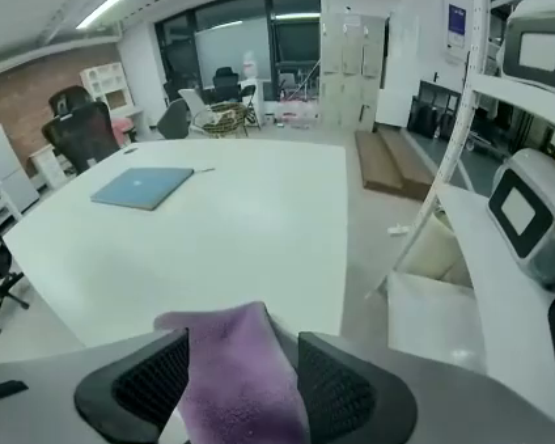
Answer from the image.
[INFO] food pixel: No food in view
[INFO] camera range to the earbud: Earbud not visible
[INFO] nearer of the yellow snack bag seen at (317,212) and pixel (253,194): Can't see any yellow snack bag
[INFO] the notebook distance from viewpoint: 35.1cm
